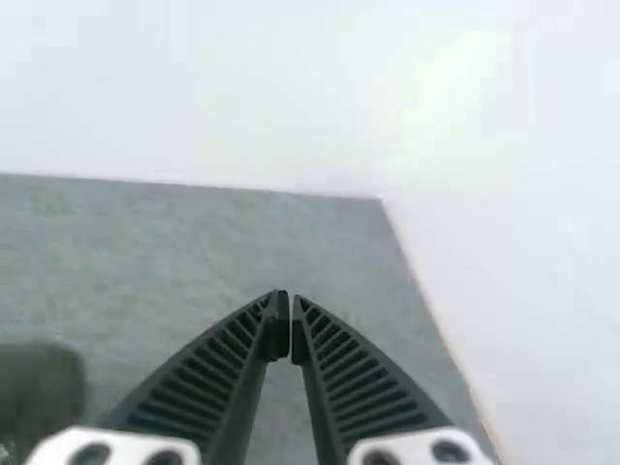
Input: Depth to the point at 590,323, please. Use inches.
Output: Depth: 16.1 inches.
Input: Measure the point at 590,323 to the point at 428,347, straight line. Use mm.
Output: Around 189 millimetres, point to point.
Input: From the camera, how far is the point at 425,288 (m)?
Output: Roughly 0.601 metres.
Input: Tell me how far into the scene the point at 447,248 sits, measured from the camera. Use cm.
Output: Roughly 56.7 centimetres.
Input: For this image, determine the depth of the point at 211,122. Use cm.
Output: It's about 47.2 centimetres away.
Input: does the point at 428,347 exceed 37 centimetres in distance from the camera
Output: Yes
